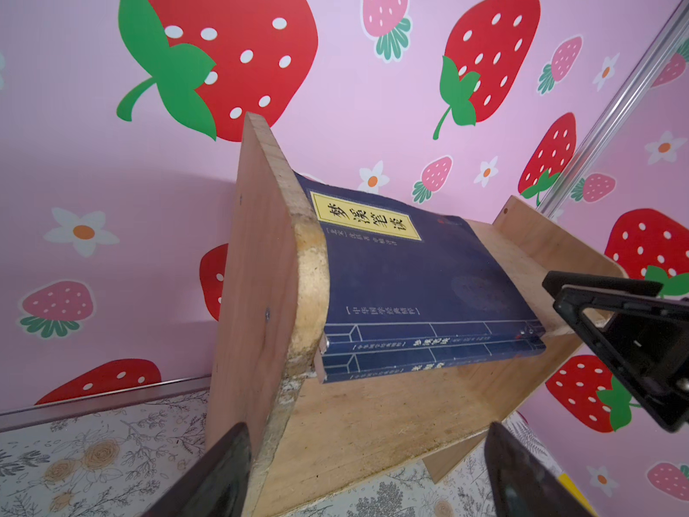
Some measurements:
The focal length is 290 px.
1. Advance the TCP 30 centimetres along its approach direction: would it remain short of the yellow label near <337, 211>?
No
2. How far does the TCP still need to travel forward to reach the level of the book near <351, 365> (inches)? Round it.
2
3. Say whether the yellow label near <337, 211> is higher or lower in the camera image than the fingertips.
Higher
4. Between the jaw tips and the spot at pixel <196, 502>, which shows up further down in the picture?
The spot at pixel <196, 502>
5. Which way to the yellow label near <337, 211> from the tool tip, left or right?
left
